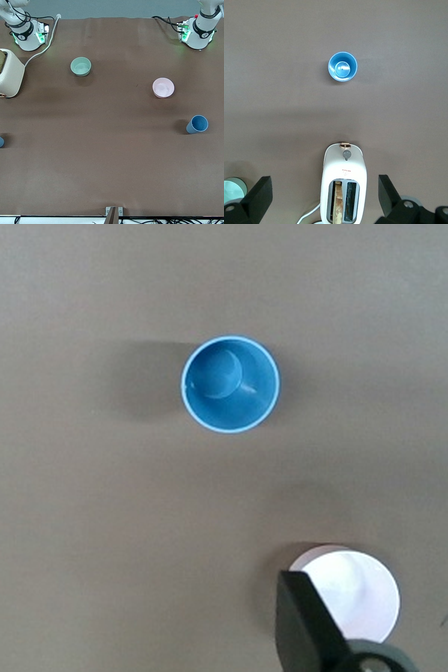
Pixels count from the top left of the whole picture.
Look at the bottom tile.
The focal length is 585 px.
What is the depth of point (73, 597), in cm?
63.0
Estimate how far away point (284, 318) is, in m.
0.598
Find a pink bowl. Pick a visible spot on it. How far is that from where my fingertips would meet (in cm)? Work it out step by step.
Where the fingertips would meet: pixel (105, 605), depth: about 16.4 cm
Pink bowl: pixel (350, 591), depth: about 62.7 cm
Ahead = object depth - fingertip depth = 62.7 - 16.4 = 46.3 cm
Right of the fingertips: about 23.7 cm
Down from the fingertips: about 16.1 cm
Total distance = sqrt(ahead^2 + right^2 + down^2) = sqrt(46.3^2 + 23.7^2 + 16.1^2) = 54.4 cm
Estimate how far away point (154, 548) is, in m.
0.625
